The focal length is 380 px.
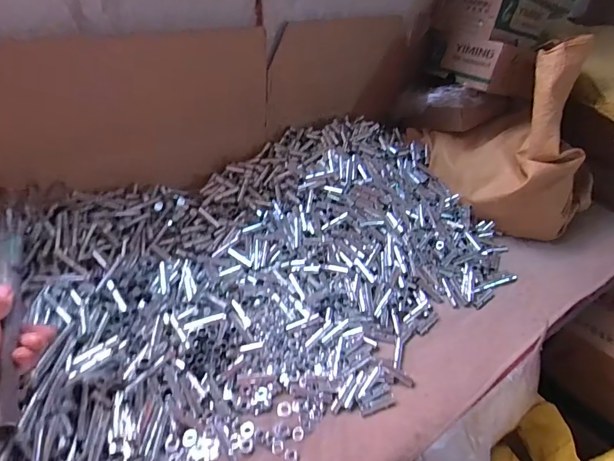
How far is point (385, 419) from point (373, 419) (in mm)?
15

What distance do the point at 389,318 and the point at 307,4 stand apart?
19.03 inches

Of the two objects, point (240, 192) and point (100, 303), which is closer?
point (100, 303)

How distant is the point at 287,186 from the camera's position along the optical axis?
608 millimetres

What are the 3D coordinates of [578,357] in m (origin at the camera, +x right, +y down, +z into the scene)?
(0.525, 0.245, 0.690)

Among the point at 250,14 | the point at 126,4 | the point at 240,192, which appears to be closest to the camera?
the point at 126,4

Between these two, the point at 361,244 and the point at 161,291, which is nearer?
the point at 161,291

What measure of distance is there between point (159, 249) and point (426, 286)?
1.280 feet

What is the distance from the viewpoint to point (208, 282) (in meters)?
0.511

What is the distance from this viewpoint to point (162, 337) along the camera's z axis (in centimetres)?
43.8

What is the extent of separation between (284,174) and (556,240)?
0.500 m

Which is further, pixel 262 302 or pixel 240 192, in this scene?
pixel 240 192

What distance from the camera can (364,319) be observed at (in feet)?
1.702

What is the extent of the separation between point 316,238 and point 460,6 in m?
0.488

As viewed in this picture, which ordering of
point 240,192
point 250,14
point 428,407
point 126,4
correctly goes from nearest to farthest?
point 428,407
point 126,4
point 250,14
point 240,192

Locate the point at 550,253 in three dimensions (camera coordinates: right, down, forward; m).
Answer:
(0.410, 0.039, 0.606)

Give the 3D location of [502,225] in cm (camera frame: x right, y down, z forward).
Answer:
(35.5, -0.8, 66.1)

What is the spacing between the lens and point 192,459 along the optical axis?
1.309ft

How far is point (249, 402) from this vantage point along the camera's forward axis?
0.439m

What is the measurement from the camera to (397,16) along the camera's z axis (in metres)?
0.670

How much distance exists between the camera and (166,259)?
542 millimetres

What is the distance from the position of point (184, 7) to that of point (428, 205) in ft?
1.493

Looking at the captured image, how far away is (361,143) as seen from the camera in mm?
667
